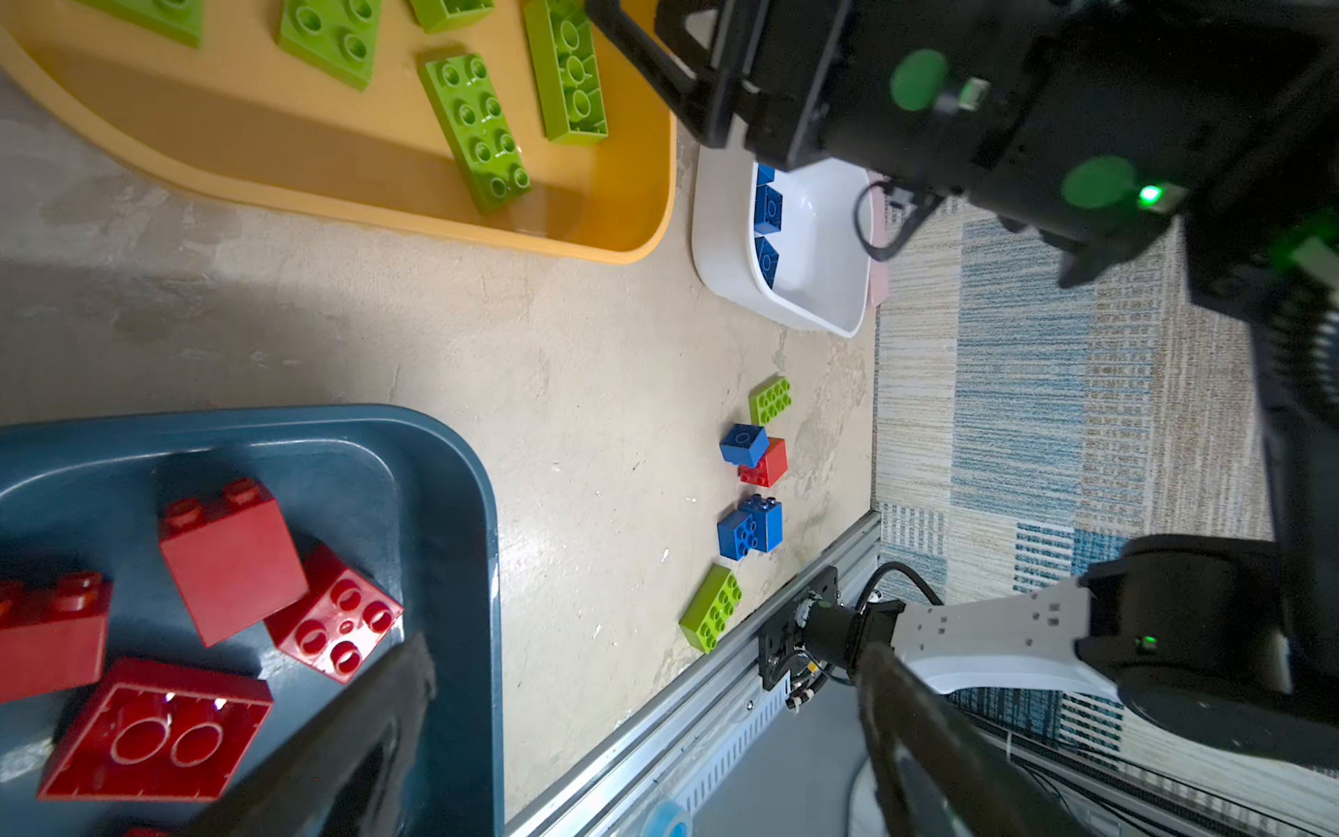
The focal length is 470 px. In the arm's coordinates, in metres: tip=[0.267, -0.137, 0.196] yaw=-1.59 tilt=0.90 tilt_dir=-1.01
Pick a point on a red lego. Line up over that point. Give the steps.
Red lego: pixel (230, 553)
Going straight down, the gripper lands at: (374, 517)
Gap right in the image ≈ -0.052 m
Gap up in the image ≈ 0.003 m
Image right, in the arm's axes = (cos(yaw), sin(yaw)) = (cos(-1.59), sin(-1.59)) = (-0.019, -1.000)
Image up, in the arm's axes = (-sin(yaw), cos(yaw)) = (1.000, -0.019)
Move = gap right × image right + gap up × image up = -0.052 × (-0.019, -1.000) + 0.003 × (1.000, -0.019) = (0.004, 0.052) m
Goal = tip + move = (0.267, -0.137) + (0.004, 0.052) = (0.271, -0.085) m
Distance to move = √(0.004² + 0.052²) = 0.052 m
Lined up already (within 0.02 m)? 0.052 ≥ 0.02, so no
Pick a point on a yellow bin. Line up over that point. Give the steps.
Yellow bin: pixel (230, 120)
Going straight down, the gripper lands at: (374, 517)
Gap right in the image ≈ -0.048 m
Gap up in the image ≈ 0.149 m
Image right, in the arm's axes = (cos(yaw), sin(yaw)) = (cos(-1.59), sin(-1.59)) = (-0.019, -1.000)
Image up, in the arm's axes = (-sin(yaw), cos(yaw)) = (1.000, -0.019)
Move = gap right × image right + gap up × image up = -0.048 × (-0.019, -1.000) + 0.149 × (1.000, -0.019) = (0.150, 0.045) m
Goal = tip + move = (0.267, -0.137) + (0.150, 0.045) = (0.417, -0.092) m
Distance to move = √(0.150² + 0.045²) = 0.157 m
Lined up already (within 0.02 m)? 0.157 ≥ 0.02, so no
